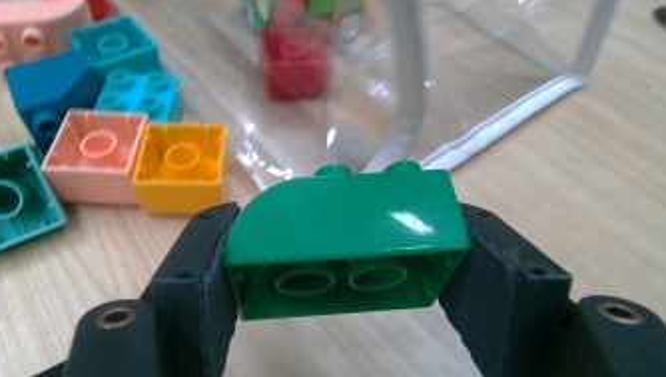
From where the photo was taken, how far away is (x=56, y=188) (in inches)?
6.17

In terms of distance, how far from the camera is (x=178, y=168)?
15.9 centimetres

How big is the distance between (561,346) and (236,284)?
55 mm

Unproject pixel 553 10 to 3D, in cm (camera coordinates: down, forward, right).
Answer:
(-12.2, 31.2, 15.1)

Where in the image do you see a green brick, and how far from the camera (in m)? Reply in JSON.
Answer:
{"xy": [343, 236], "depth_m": 0.074}

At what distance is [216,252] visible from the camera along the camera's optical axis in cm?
7.4

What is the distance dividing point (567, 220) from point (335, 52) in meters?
0.147

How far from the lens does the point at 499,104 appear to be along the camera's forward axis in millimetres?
239

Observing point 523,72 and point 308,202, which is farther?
point 523,72

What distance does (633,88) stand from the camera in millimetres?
264

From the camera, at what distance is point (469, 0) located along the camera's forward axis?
0.307 metres

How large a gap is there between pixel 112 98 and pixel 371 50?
146mm

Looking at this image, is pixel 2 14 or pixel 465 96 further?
pixel 465 96

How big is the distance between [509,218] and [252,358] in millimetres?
122

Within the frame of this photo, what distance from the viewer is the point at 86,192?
0.160 meters

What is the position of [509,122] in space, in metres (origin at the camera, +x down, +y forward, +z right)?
(-0.033, 0.224, 0.087)

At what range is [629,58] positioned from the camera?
0.929ft
